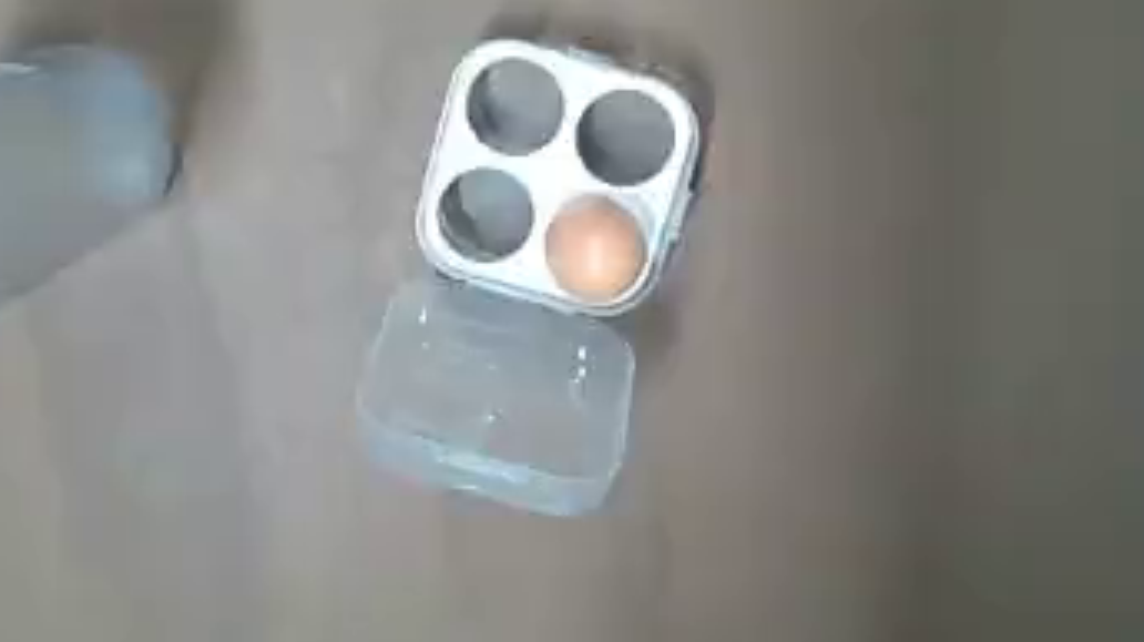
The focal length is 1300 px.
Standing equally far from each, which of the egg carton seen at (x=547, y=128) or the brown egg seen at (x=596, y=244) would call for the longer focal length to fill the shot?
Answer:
The brown egg.
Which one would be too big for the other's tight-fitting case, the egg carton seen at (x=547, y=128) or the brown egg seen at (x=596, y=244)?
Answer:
The egg carton.
